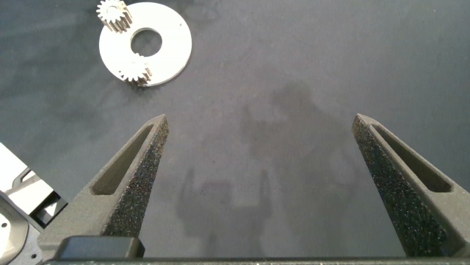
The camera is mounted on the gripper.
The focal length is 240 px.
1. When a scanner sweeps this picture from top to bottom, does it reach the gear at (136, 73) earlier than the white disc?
no
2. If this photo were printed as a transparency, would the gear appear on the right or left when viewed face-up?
left
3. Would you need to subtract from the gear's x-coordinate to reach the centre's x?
no
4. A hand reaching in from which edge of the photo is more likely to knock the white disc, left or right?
left
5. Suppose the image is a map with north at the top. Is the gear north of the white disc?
no
